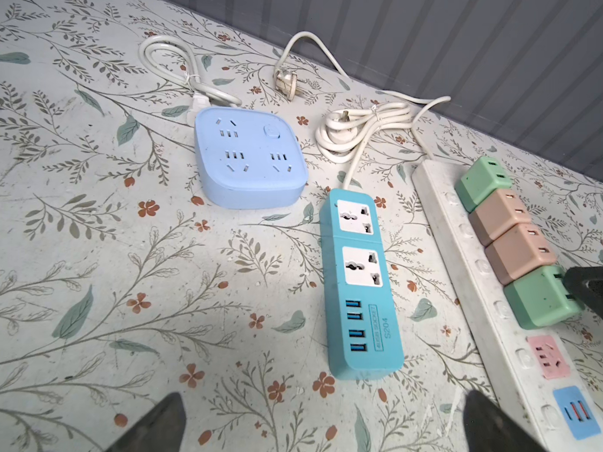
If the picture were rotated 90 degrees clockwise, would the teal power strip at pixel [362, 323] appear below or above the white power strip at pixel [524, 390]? above
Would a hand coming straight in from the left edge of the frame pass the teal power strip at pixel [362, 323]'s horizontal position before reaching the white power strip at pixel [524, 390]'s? yes
